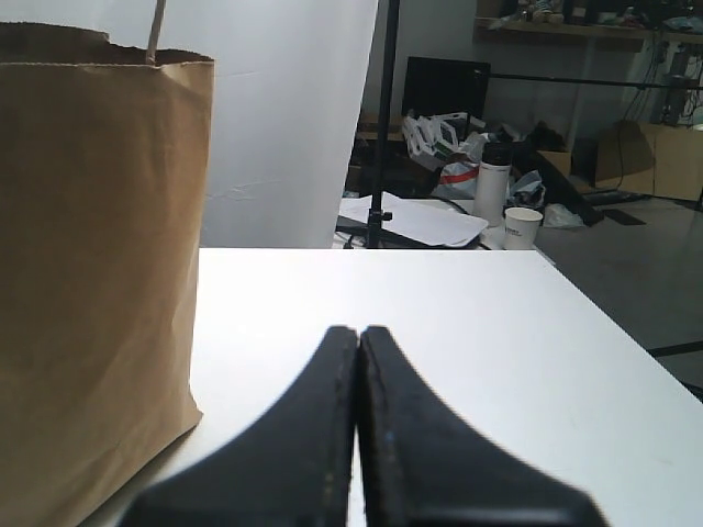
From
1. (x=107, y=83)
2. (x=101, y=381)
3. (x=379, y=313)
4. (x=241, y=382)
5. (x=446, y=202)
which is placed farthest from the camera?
(x=446, y=202)

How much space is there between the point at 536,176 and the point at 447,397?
2.139 meters

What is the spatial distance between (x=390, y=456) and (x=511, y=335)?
51.5cm

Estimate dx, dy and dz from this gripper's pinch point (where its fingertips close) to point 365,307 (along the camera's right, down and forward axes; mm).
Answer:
(14, 37, 454)

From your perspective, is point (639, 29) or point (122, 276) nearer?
point (122, 276)

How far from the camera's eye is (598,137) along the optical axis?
9.274ft

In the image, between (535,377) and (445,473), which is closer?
(445,473)

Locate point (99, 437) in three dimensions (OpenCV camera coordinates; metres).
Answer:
(-0.132, 0.103, 0.288)

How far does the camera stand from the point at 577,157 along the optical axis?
9.362ft

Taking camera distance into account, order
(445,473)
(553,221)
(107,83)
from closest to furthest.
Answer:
1. (445,473)
2. (107,83)
3. (553,221)

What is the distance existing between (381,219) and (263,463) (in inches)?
35.75

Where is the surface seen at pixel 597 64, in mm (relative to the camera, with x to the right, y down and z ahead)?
(1213, -876, 2694)

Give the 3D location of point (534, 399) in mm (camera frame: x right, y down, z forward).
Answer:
(155, 133, 460)

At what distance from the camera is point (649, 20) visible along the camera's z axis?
262.8 centimetres

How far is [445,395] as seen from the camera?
0.453m

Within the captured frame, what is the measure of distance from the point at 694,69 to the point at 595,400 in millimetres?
2901

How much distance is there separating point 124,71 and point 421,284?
0.458m

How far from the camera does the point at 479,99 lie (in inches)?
103.09

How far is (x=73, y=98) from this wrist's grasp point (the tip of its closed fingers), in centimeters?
17.7

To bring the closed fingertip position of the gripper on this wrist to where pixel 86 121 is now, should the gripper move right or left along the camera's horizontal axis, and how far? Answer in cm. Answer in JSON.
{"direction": "left", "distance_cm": 11.2}

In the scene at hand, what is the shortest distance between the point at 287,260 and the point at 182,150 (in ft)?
1.280

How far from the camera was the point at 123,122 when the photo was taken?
240 millimetres

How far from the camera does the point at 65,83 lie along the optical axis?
0.710 ft

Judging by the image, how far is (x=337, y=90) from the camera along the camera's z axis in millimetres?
858

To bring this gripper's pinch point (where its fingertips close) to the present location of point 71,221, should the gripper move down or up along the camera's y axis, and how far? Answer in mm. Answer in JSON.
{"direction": "up", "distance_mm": 43}

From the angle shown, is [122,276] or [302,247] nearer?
[122,276]

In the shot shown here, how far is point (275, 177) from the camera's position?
909mm
